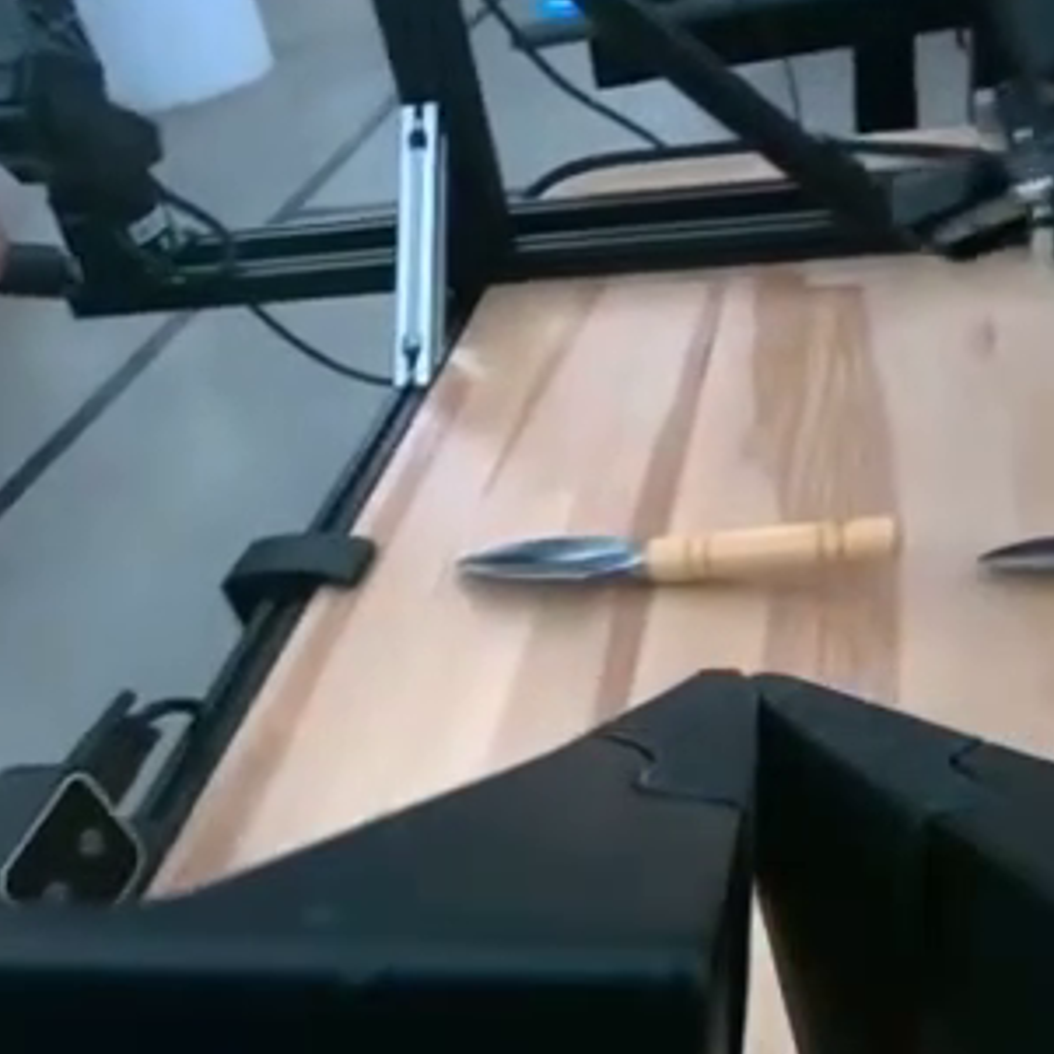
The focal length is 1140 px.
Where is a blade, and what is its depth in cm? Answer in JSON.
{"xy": [576, 558], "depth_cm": 43.9}
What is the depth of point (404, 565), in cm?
46.7
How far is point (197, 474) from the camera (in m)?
2.096
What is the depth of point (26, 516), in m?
2.067
